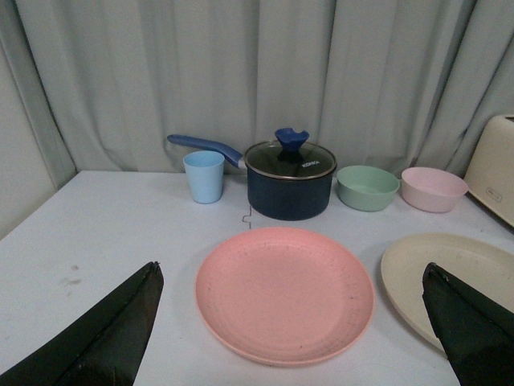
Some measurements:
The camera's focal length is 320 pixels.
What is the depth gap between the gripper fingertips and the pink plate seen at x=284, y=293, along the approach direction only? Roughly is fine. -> 23cm
